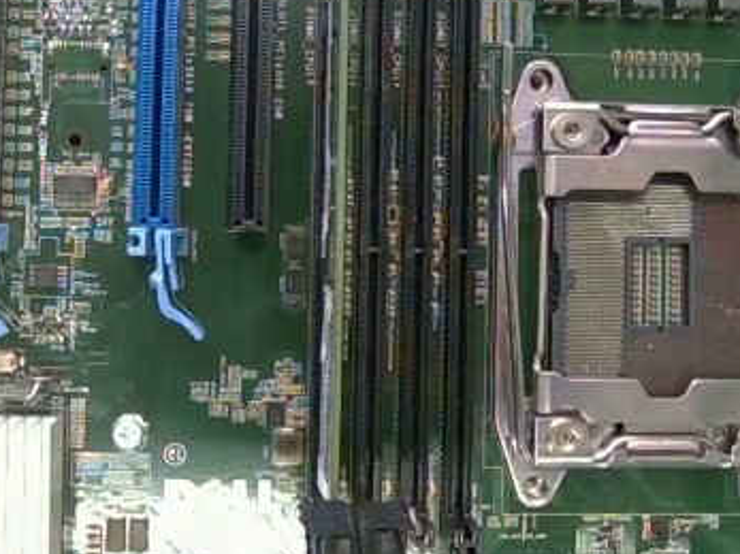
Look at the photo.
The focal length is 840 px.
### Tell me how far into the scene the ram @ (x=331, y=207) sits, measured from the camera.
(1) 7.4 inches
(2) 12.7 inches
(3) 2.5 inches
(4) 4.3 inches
1

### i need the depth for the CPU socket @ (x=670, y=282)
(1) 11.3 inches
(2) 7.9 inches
2

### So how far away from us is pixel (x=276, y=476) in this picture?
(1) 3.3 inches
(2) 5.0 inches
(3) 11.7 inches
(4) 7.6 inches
4

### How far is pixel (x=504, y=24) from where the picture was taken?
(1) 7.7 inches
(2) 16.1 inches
1

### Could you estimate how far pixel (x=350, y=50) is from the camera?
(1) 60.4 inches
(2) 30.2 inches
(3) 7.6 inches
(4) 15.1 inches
3

